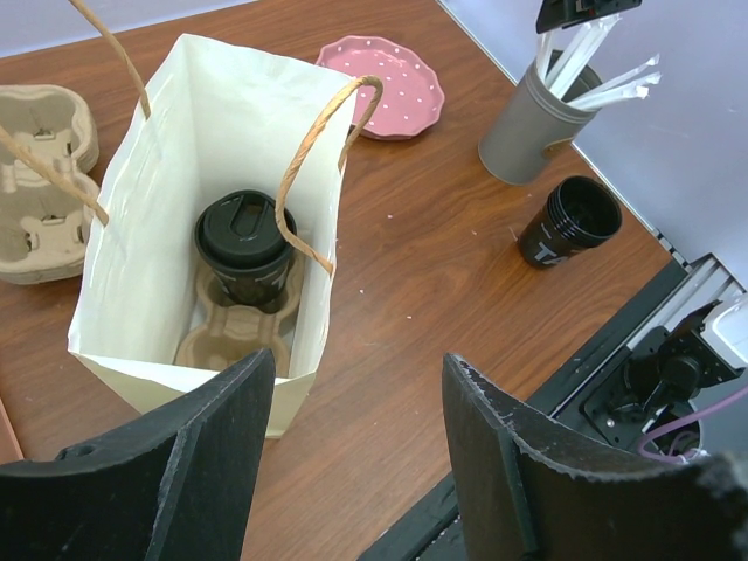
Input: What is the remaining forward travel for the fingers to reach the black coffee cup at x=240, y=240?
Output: 20.9 centimetres
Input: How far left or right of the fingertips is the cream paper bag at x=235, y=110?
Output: 9.9 centimetres to the left
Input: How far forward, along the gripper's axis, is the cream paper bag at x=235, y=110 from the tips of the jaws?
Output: 24.3 centimetres
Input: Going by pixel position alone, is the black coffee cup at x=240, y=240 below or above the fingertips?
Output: Above
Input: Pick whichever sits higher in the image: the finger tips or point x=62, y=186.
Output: Point x=62, y=186
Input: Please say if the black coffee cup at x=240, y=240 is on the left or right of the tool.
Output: Left
